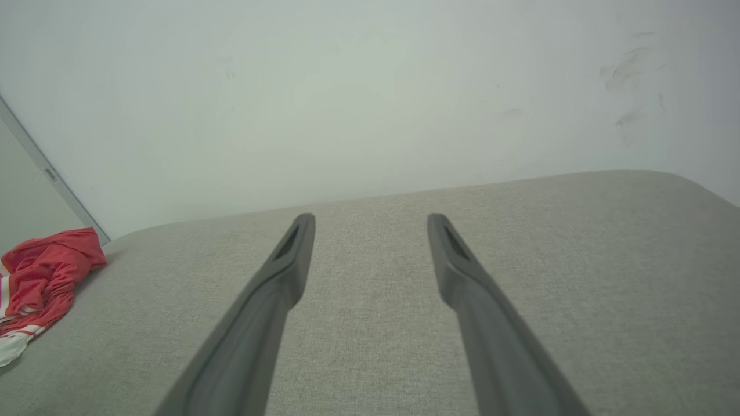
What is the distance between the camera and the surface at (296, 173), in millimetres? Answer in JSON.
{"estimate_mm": 682}
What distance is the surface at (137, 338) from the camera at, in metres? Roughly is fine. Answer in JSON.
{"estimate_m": 0.31}
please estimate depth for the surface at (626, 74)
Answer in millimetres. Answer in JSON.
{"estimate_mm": 478}
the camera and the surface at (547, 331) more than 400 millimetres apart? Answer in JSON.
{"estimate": false}
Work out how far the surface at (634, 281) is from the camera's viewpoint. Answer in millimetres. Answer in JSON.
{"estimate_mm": 249}
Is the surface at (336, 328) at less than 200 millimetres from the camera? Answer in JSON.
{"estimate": false}
